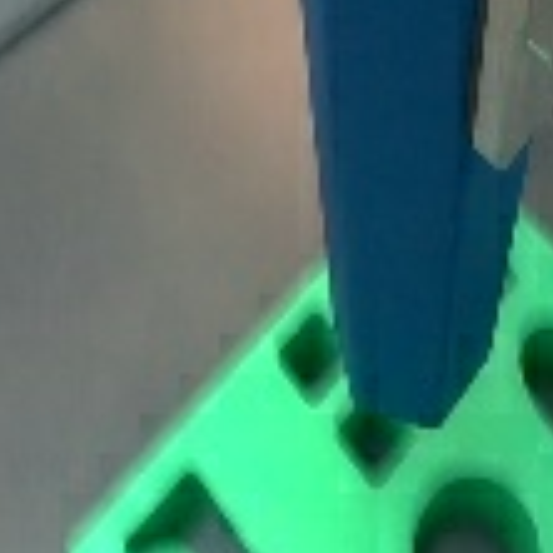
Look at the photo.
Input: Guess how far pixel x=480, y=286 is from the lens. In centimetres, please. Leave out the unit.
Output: 18.2
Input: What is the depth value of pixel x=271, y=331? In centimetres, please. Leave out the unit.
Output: 37.4
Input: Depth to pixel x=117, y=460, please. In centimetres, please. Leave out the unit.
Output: 41.2
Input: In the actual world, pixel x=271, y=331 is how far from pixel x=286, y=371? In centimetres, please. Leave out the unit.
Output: 1.6
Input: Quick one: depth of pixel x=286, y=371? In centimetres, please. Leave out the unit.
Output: 37.2
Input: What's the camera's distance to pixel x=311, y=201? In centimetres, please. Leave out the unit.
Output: 45.8
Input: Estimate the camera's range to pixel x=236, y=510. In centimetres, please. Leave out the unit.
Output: 34.4
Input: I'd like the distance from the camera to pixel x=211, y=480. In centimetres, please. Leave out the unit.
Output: 35.0
